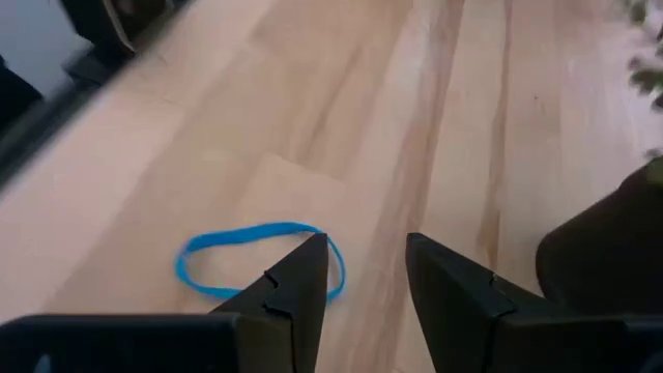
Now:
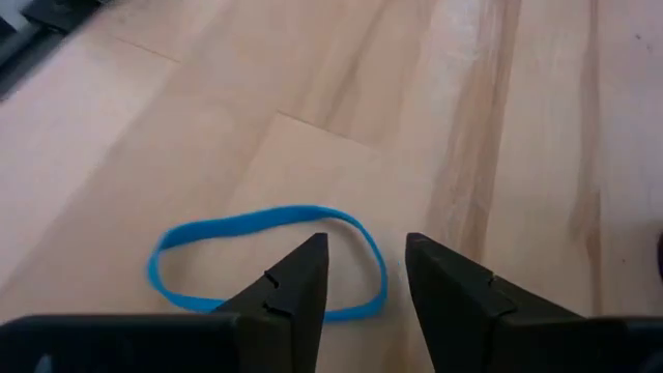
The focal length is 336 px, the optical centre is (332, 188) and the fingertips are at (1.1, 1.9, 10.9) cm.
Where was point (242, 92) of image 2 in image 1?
[239, 136]
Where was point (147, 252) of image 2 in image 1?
[173, 256]
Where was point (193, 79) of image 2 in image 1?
[201, 125]
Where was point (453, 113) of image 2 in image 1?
[397, 154]
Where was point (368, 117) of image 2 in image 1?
[334, 157]
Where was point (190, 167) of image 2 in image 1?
[201, 192]
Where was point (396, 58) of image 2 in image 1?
[356, 111]
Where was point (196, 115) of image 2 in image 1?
[205, 153]
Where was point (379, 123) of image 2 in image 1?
[343, 162]
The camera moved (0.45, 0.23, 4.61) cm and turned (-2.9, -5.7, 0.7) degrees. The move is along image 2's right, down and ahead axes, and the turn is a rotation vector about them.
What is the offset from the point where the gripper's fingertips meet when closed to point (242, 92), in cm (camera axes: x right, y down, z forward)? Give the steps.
In image 1: (239, 136)
Lens distortion: small
Corrected for the turn = (239, 136) rotated by (2.9, 5.7, -0.7) degrees = (273, 121)
Shift in x = 273 - 242 = 31 px
Pixels from centre = 273 - 332 = -59 px
Depth = (focal length · move right - pixels from centre · move ahead) / shift = (336 · 0.45 - (-59) · 4.61) / 31 = (151.2 - (-271.99)) / 31 = 423.19 / 31 = 13.7 cm
Right of the camera = (x - centre x) · depth / focal length = (242 - 332) · 13.7 / 336 = -3.7 cm
Down from the camera = (y - centre y) · depth / focal length = (92 - 188) · 13.7 / 336 = -3.9 cm
Offset = (right, down, depth) - fingertips = (-3.7, -3.9, 13.7) - (1.1, 1.9, 10.9) = (-4.8, -5.8, 2.8) cm
Between the fingers? no
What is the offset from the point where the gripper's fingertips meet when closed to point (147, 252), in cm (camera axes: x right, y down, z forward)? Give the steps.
In image 1: (173, 256)
Lens distortion: small
Corrected for the turn = (173, 256) rotated by (2.9, 5.7, -0.7) degrees = (214, 238)
Shift in x = 214 - 147 = 67 px
Pixels from centre = 214 - 332 = -118 px
Depth = (focal length · move right - pixels from centre · move ahead) / shift = (336 · 0.45 - (-118) · 4.61) / 67 = (151.2 - (-543.98)) / 67 = 695.18 / 67 = 10.4 cm
Right of the camera = (x - centre x) · depth / focal length = (147 - 332) · 10.4 / 336 = -5.7 cm
Down from the camera = (y - centre y) · depth / focal length = (252 - 188) · 10.4 / 336 = 2.0 cm
Offset = (right, down, depth) - fingertips = (-5.7, 2.0, 10.4) - (1.1, 1.9, 10.9) = (-6.8, 0.1, -0.5) cm
Between the fingers? no
